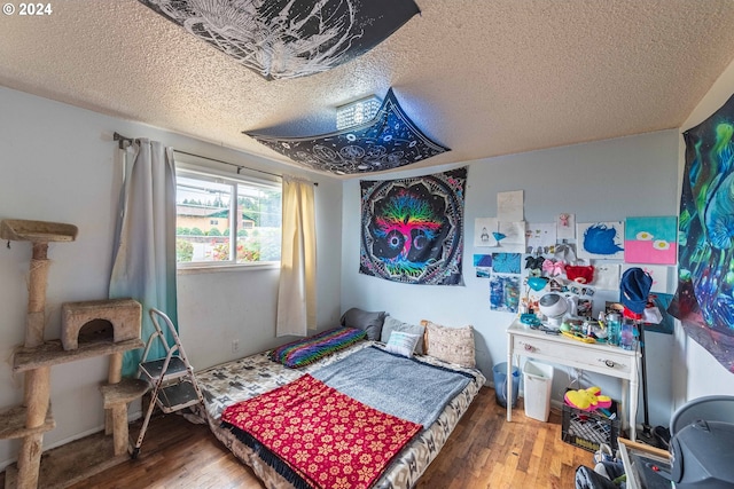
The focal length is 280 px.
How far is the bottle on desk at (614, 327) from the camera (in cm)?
187.0
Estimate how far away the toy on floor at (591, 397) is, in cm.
190.2
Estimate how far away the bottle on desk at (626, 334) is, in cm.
181.7
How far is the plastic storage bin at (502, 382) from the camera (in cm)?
234.8
